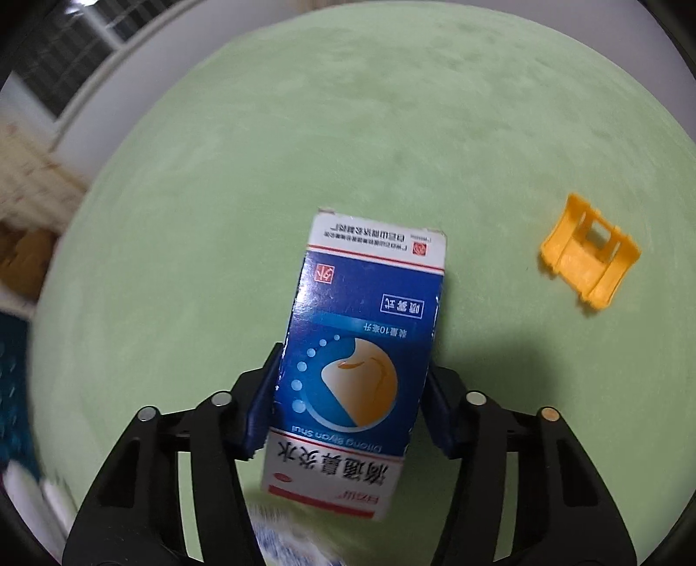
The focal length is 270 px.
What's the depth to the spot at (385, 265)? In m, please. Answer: It's 0.091 meters away.
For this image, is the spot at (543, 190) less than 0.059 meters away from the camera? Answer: no
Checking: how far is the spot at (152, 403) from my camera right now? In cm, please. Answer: It's about 14.5 centimeters away.
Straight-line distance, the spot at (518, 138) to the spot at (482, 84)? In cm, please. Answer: Around 7.4 centimeters.
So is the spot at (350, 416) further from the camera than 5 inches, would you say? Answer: no
